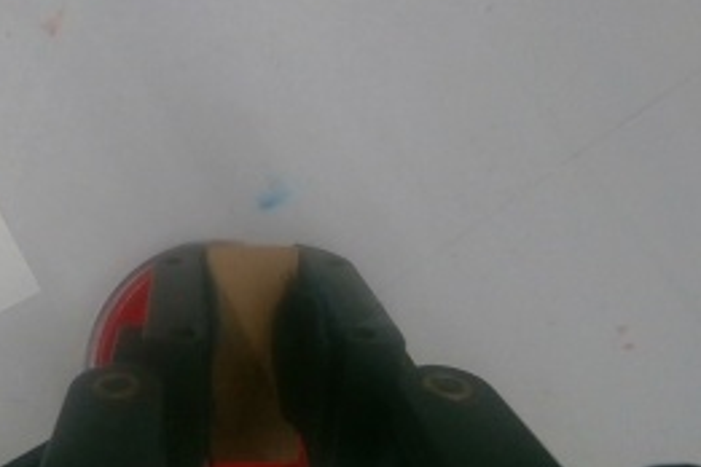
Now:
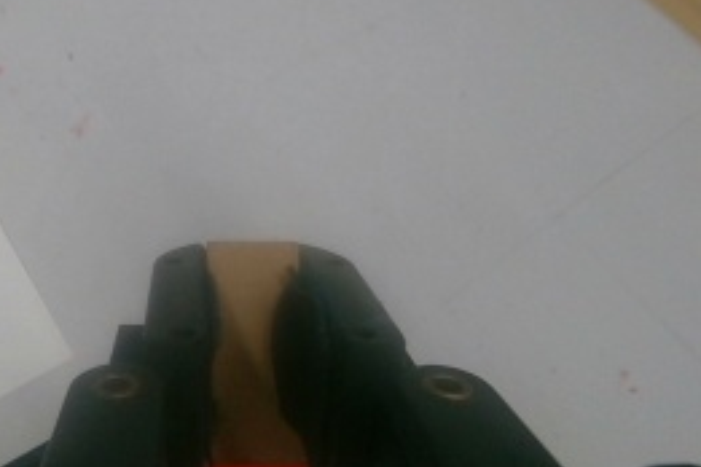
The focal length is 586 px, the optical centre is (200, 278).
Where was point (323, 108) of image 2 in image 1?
[334, 16]
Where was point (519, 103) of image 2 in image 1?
[552, 22]
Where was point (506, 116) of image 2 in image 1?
[535, 37]
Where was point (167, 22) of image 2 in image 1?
out of view
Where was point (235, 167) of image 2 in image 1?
[229, 81]
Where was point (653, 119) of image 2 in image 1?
[695, 49]
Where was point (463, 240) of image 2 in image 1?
[473, 178]
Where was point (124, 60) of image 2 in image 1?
out of view
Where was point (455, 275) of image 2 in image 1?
[461, 216]
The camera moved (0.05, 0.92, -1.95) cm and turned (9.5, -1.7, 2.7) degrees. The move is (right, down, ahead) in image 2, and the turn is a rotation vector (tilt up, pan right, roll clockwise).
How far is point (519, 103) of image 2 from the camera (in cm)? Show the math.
In image 1: (552, 22)
Lens distortion: small
Corrected for the turn = (552, 22) rotated by (-9.5, 1.7, -2.7) degrees = (545, 112)
Disparity in x = 545 - 519 = 26 px
Pixels from centre = 545 - 200 = 345 px
Depth = (focal length * move right - pixels from centre * move ahead) / disparity = (586 * 0.05 - 345 * (-1.95)) / 26 = (29.3 - (-672.75)) / 26 = 702.05 / 26 = 27.0 cm
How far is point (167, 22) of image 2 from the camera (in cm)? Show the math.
In image 1: out of view, so can't triangulate
Depth by eye ~ 25.9 cm
